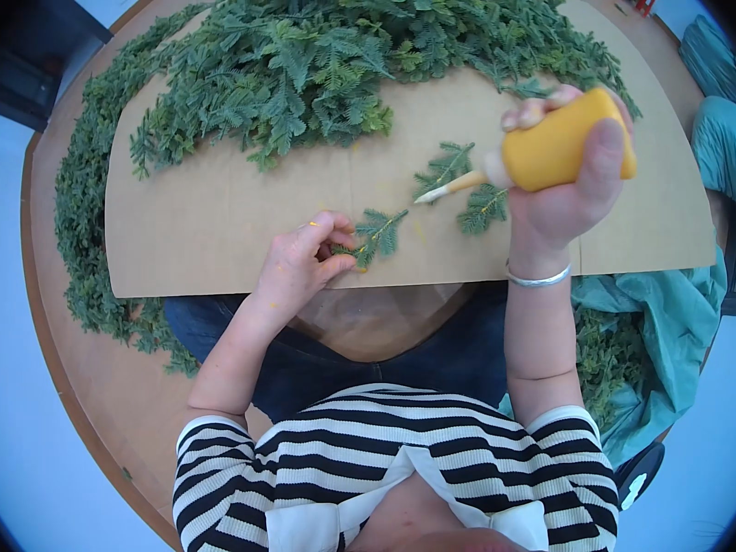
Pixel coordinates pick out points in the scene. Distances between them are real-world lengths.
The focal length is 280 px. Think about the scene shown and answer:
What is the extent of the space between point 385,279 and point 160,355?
64.9cm

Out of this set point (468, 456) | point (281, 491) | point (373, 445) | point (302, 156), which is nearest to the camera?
point (281, 491)

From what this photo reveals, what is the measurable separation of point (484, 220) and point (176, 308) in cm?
46.1

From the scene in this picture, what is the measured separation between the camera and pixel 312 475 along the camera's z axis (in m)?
0.185

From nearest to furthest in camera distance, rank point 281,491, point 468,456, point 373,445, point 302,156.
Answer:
point 281,491, point 468,456, point 373,445, point 302,156

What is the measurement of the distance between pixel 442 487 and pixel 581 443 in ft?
0.437

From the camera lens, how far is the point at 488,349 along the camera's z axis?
420 millimetres

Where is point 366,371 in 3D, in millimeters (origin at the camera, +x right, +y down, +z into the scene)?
(-2, 156, 447)

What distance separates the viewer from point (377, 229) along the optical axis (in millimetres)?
289

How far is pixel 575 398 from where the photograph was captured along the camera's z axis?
215 mm

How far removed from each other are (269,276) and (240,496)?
0.634 feet

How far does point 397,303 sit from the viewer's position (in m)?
0.554

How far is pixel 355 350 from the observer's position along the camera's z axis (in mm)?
550

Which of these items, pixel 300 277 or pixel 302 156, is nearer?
pixel 300 277

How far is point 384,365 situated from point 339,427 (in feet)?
0.714

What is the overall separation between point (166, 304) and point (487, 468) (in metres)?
0.509

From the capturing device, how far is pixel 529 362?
0.247 metres

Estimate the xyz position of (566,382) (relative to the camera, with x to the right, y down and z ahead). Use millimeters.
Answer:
(209, 110, 227)

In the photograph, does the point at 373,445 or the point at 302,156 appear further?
the point at 302,156

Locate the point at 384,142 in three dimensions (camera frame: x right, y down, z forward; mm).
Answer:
(18, -148, 288)

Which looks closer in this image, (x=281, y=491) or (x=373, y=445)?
(x=281, y=491)

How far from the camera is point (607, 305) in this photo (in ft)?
1.500

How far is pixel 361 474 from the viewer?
0.197 metres
